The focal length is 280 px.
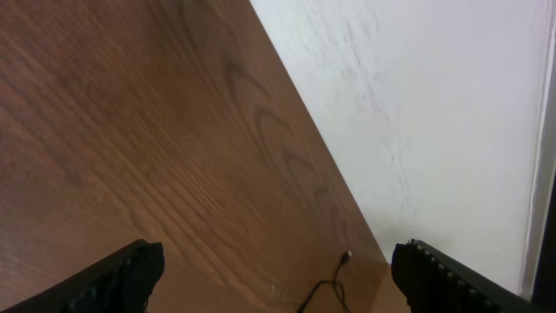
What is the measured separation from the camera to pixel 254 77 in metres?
0.458

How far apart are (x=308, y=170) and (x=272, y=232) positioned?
5.94 inches

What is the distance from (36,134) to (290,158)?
0.378 metres

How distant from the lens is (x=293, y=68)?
50.4 cm

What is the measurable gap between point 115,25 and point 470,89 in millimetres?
443

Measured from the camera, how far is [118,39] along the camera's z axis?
0.306 meters

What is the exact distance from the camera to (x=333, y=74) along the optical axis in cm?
47.1

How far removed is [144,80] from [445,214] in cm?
63.4

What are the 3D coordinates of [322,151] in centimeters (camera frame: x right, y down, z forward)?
(9.5, -1.1, 62.8)

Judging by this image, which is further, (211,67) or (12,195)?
(211,67)

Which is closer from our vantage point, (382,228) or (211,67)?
(211,67)

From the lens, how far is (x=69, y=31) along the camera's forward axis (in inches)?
10.75

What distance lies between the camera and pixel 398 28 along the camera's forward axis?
360mm

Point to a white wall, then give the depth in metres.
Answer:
[417, 113], 0.448 metres

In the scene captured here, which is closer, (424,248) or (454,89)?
(424,248)

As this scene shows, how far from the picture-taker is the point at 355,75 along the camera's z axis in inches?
17.64

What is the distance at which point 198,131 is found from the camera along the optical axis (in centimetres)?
39.1

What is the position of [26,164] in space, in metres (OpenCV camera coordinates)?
(-0.234, 0.007, 0.258)
